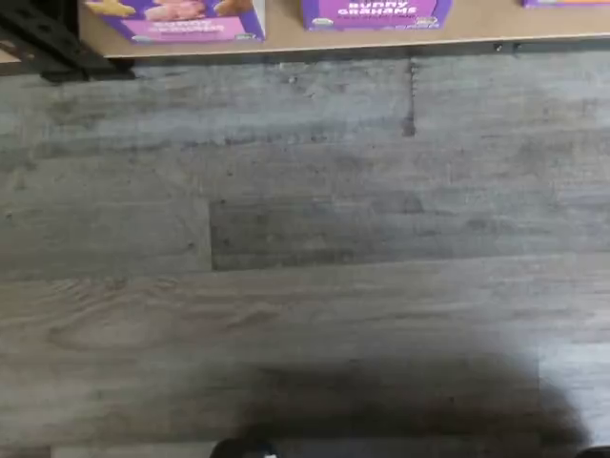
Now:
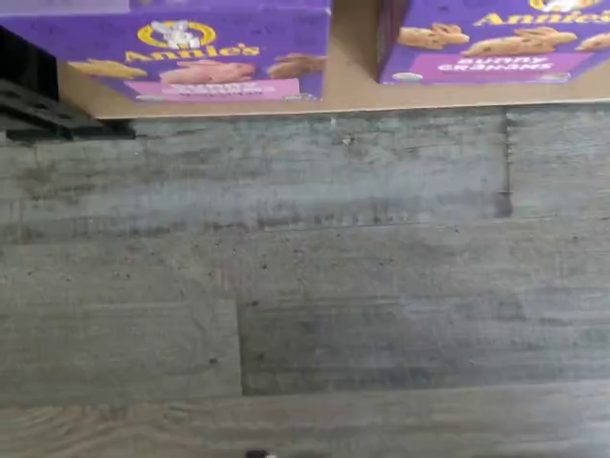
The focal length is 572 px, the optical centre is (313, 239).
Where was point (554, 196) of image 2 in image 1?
[446, 120]
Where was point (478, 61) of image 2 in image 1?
[362, 5]
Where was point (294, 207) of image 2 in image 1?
[252, 130]
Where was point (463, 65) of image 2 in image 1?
[354, 9]
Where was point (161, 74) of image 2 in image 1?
[145, 12]
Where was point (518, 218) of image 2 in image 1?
[420, 137]
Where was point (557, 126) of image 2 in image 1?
[448, 67]
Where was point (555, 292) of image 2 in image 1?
[446, 192]
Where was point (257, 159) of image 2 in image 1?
[225, 94]
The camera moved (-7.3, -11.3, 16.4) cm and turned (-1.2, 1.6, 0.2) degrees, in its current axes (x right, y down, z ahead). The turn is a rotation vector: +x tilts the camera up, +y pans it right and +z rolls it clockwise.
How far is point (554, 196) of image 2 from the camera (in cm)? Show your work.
Same point in image 1: (446, 120)
Lens distortion: small
With the camera's turn undone = (446, 120) rotated by (1.2, -1.6, -0.2) degrees = (429, 108)
Disparity in x = 429 - 554 = -125 px
Pixels from centre = 429 - 313 = 116 px
Depth = (focal length * move right - pixels from centre * move ahead) / disparity = (572 * (-7.3) - 116 * 16.4) / (-125) = (-4175.6 - 1902.4) / (-125) = -6078 / (-125) = 48.6 cm
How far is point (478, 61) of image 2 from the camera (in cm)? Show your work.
Same point in image 1: (362, 5)
Lens distortion: small
With the camera's turn undone = (362, 5) rotated by (1.2, -1.6, -0.2) degrees = (345, -9)
Disparity in x = 345 - 478 = -133 px
Pixels from centre = 345 - 313 = 32 px
Depth = (focal length * move right - pixels from centre * move ahead) / disparity = (572 * (-7.3) - 32 * 16.4) / (-133) = (-4175.6 - 524.8) / (-133) = -4700.4 / (-133) = 35.3 cm
